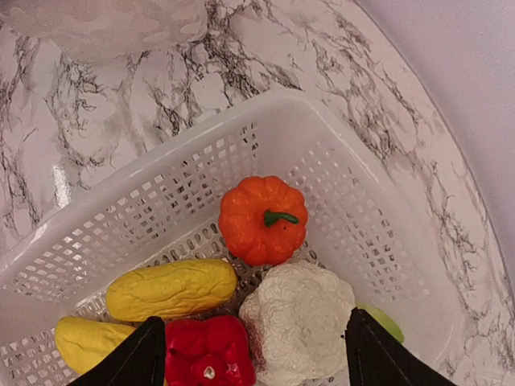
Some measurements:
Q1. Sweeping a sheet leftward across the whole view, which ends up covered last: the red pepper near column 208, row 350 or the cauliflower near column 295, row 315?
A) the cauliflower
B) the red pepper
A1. B)

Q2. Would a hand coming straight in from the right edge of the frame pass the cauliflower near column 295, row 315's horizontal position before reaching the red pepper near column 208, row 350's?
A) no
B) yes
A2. B)

